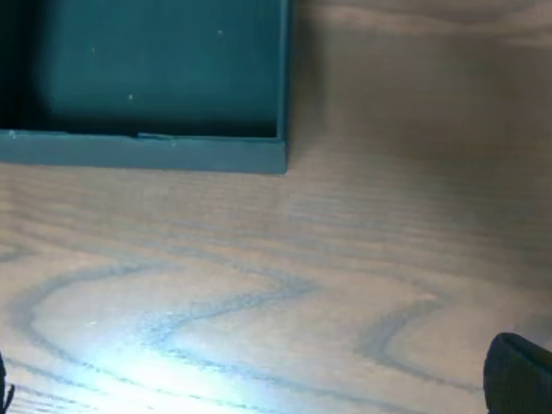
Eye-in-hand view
The Euclidean distance from the gripper fingertips to the container at (121,72) is 0.306 m.
